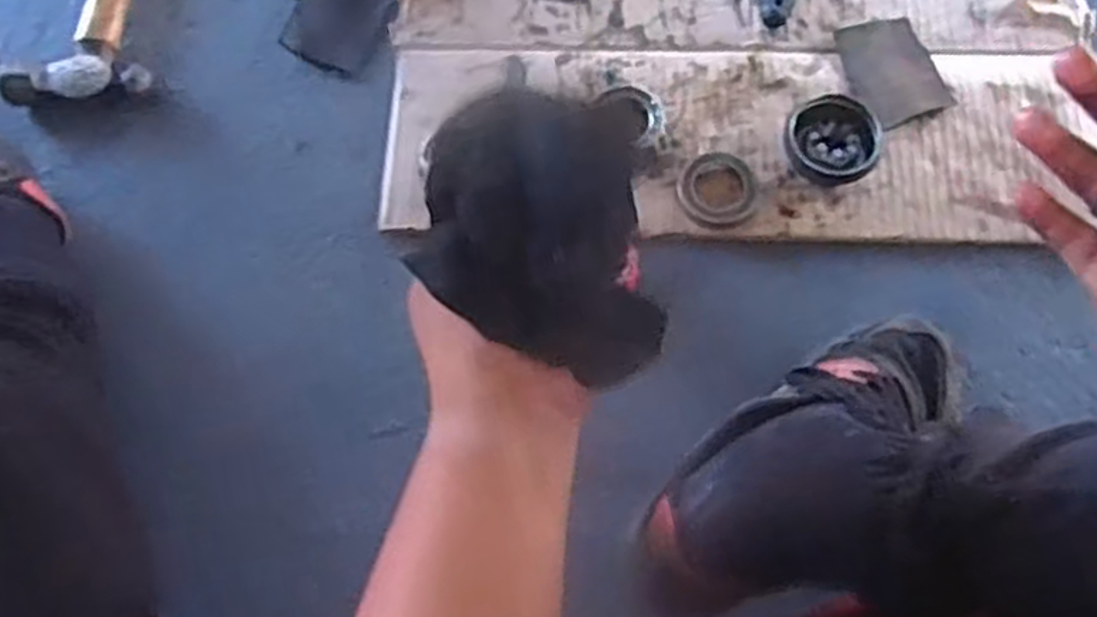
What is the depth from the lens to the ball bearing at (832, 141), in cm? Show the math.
Edges: (783, 140), (881, 140)
Actual span across the line of sight: about 7.5 cm
Span in pixels = 881 - 783 = 98 px
Focal length: about 960 px
Distance from the camera = focal length * actual span / span in pixels = 960 * 7.5 / 98 = 73.5 cm
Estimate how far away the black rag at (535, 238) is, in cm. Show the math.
Edges: (587, 99), (587, 388)
Actual span across the line of sight: about 13.0 cm
Span in pixels = 388 - 99 = 289 px
Distance from the camera = focal length * actual span / span in pixels = 960 * 13.0 / 289 = 43.2 cm
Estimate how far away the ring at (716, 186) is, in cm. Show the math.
Edges: (676, 189), (757, 189)
Actual span across the line of sight: about 6.3 cm
Span in pixels = 757 - 676 = 81 px
Distance from the camera = focal length * actual span / span in pixels = 960 * 6.3 / 81 = 74.7 cm
